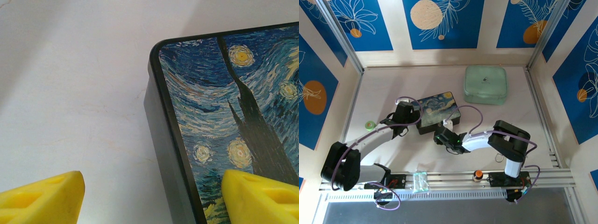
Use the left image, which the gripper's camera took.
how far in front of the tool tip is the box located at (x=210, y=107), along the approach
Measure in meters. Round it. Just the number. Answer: 0.03
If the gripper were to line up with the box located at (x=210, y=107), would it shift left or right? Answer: right
